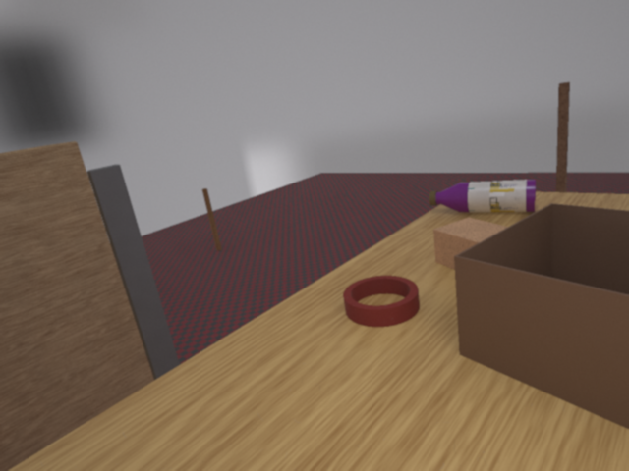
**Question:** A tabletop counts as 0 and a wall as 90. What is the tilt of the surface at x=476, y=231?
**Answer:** About 0°.

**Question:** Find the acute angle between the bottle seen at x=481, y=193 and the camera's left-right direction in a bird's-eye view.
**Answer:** About 27°.

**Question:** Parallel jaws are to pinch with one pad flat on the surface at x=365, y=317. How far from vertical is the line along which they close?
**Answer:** About 90°.

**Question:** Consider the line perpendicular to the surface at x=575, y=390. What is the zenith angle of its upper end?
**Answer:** About 90°.

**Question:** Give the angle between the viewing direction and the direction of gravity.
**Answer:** About 72°.

